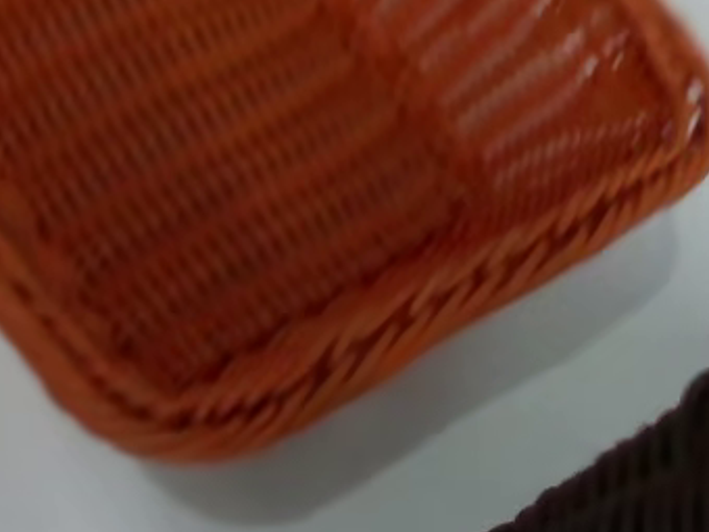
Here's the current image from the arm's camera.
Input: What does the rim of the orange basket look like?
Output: The rim has a braided, rope-like pattern.
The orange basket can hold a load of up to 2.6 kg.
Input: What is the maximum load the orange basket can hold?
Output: The orange basket can hold up to 2.6 kg.
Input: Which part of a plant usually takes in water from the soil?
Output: The roots
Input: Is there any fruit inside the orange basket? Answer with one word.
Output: No
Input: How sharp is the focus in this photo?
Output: Soft and somewhat blurry
Input: Camera distance of the orange basket at (209,101) in inches? A rough figure will do.
Output: 16
